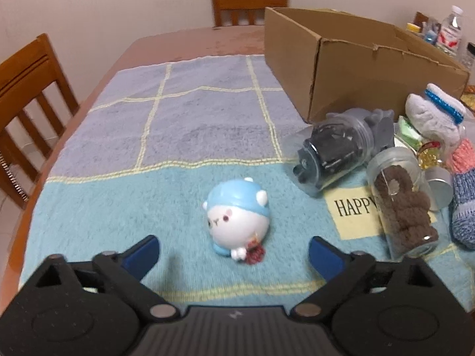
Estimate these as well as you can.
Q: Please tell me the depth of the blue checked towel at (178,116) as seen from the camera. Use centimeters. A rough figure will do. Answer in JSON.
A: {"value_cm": 30}
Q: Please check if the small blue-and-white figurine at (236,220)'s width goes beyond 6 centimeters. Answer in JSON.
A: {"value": false}
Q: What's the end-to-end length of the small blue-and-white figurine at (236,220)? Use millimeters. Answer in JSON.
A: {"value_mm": 62}
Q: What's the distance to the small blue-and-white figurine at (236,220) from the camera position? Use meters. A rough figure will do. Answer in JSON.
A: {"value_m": 0.15}
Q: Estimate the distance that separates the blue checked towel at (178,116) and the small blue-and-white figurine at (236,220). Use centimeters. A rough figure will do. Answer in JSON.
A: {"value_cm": 19}
